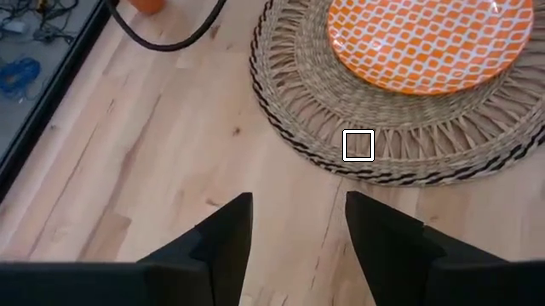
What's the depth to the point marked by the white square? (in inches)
Roughly 12.1 inches from the viewpoint.
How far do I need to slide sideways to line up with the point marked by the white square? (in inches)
3.2 inches to the right, roughly.
